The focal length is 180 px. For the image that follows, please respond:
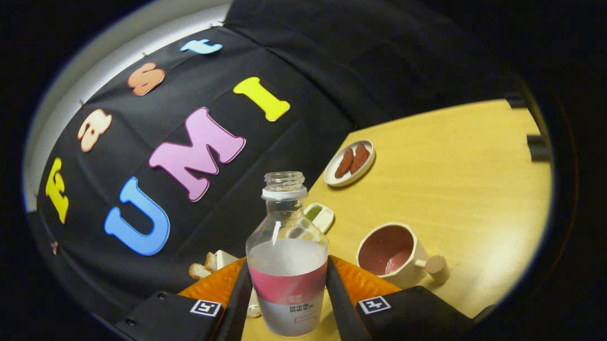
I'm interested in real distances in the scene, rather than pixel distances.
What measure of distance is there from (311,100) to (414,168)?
2.426ft

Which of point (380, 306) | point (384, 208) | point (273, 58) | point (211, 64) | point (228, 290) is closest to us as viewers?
point (380, 306)

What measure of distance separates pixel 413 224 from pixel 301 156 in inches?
24.65

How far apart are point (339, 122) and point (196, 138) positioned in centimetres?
75.4

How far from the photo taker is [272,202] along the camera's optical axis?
0.384 feet

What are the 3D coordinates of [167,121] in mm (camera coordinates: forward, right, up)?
(594, -574, 261)

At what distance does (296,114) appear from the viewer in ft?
2.890

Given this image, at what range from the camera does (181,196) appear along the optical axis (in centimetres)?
57.6

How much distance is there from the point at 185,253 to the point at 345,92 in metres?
1.200

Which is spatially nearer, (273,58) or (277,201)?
(277,201)

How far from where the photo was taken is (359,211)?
43.3 centimetres

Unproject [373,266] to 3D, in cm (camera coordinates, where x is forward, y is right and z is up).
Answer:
(20.4, 9.9, -14.9)

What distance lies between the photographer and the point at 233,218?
0.650m

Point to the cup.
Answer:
(392, 253)

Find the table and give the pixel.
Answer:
(458,161)

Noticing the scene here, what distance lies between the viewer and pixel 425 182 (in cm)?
33.7

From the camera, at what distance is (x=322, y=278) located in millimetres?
110

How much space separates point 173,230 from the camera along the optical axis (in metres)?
0.531

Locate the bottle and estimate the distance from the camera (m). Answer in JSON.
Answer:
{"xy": [287, 266], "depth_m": 0.100}

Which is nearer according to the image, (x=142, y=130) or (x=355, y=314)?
(x=355, y=314)
